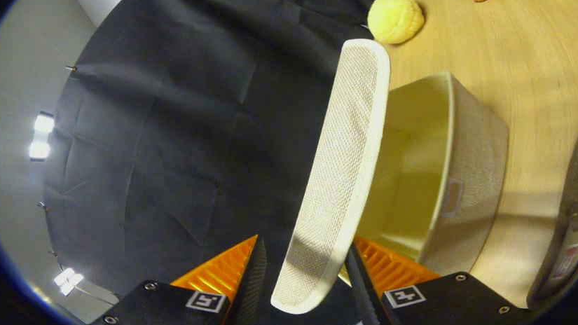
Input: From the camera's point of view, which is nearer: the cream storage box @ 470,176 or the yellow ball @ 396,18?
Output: cream storage box
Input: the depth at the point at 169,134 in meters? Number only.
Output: 0.81
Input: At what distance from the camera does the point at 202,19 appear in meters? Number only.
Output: 0.80
